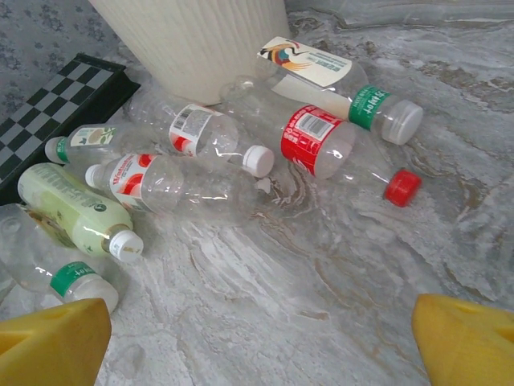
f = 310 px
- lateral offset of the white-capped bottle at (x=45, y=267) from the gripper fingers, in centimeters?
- For the white-capped bottle at (x=45, y=267): 22.8cm left.
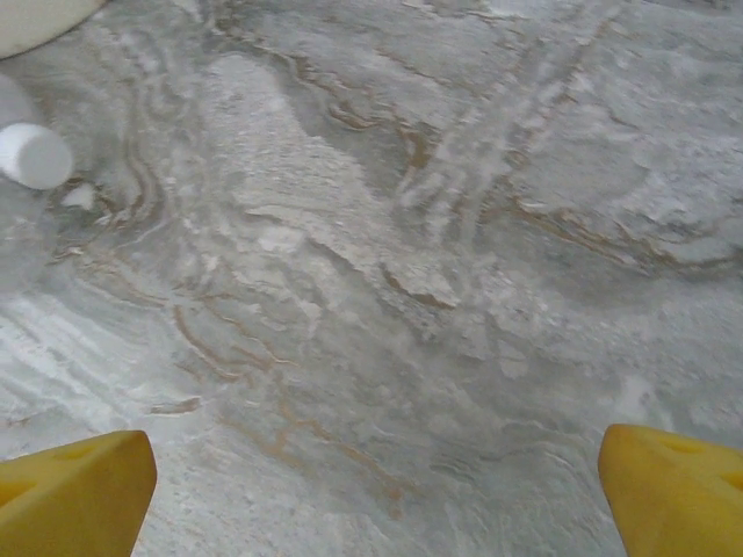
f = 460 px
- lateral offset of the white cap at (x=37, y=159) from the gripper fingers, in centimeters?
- For the white cap at (x=37, y=159): 17.1cm left.
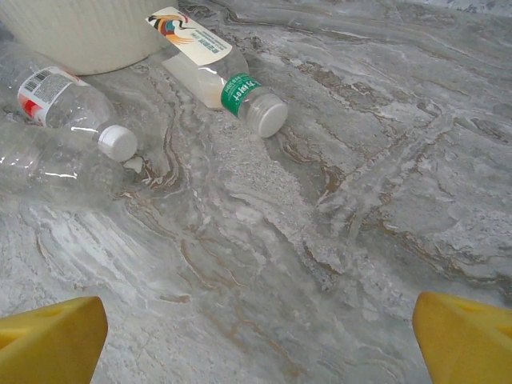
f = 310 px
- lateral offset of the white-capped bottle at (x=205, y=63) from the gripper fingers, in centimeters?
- For the white-capped bottle at (x=205, y=63): 5.1cm left.
